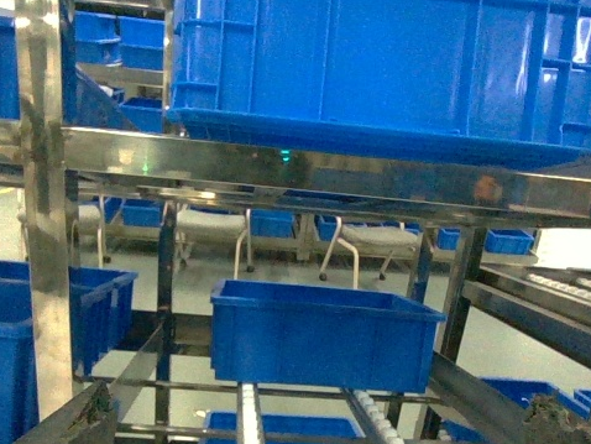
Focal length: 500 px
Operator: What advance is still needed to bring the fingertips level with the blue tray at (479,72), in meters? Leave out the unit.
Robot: 0.417
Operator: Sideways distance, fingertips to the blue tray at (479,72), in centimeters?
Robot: 16.8 to the right
